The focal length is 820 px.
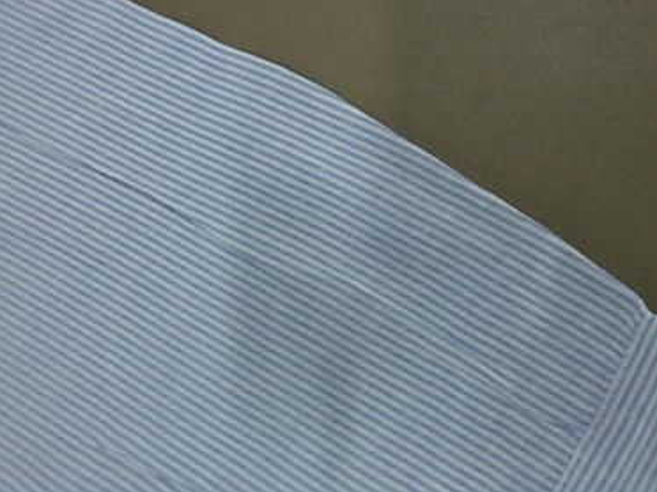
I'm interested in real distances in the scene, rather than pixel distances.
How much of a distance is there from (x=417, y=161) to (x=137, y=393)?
0.321 feet

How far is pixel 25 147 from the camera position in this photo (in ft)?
0.804

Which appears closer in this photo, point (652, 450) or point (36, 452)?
point (652, 450)

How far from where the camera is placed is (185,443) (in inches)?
8.78

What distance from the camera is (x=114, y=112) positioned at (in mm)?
241

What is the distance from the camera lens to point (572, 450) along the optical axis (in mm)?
201

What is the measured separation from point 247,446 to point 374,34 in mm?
118

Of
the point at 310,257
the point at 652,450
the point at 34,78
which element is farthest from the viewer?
the point at 34,78

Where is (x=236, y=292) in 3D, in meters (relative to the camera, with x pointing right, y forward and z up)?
(-0.025, 0.224, -0.013)

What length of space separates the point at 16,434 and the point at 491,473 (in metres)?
0.129

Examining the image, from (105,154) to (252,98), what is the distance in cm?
4.5

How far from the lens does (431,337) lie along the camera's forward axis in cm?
21.3

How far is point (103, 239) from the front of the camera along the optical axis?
235 millimetres

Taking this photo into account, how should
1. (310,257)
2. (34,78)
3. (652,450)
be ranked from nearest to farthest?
(652,450)
(310,257)
(34,78)

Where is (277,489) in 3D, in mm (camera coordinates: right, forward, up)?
(-13, 216, -63)

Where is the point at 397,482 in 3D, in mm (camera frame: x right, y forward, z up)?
(18, 210, -60)

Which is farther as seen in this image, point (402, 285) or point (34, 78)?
point (34, 78)

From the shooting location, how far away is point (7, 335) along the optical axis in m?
0.238

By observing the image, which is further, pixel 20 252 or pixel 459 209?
pixel 20 252

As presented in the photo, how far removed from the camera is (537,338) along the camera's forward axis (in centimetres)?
20.6

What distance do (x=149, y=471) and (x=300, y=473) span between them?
0.134 feet

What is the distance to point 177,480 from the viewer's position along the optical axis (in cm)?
22.2

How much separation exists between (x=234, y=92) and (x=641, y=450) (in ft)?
0.472
